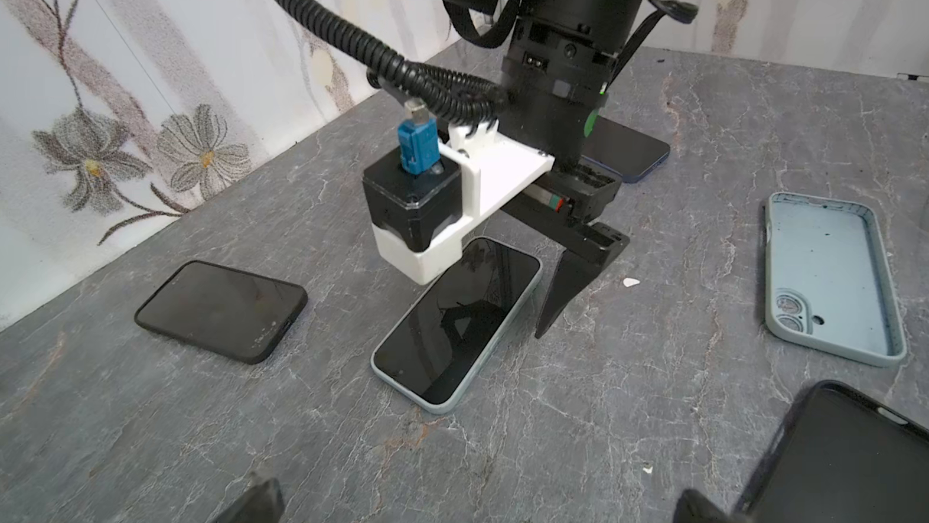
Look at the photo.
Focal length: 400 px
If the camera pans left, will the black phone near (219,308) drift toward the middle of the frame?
Yes
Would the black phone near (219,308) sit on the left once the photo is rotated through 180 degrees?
No
